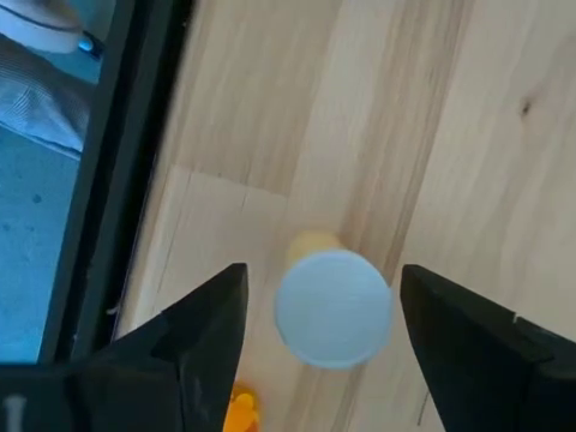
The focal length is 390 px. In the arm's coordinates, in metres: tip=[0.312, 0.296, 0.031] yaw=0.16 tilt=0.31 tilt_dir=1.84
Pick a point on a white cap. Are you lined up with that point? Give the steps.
White cap: pixel (334, 305)
Spot straight below the gripper: (327, 280)
Offset right in the image: about 0.001 m
Offset up in the image: about -0.001 m
Image right, in the arm's axes = (cos(yaw), sin(yaw)) = (cos(0.16), sin(0.16)) = (0.987, 0.159)
Image up, in the arm's axes = (-sin(yaw), cos(yaw)) = (-0.159, 0.987)
Move = offset right * image right + offset up * image up = 0.001 * (0.987, 0.159) + (-0.001) * (-0.159, 0.987) = (0.001, -0.001) m
Target = tip + move = (0.312, 0.296) + (0.001, -0.001) = (0.313, 0.295) m
Length of the move = sqrt(0.001^2 + (-0.001)^2) = 0.001 m
Lined up (within 0.02 m)? 0.001 < 0.02, so yes
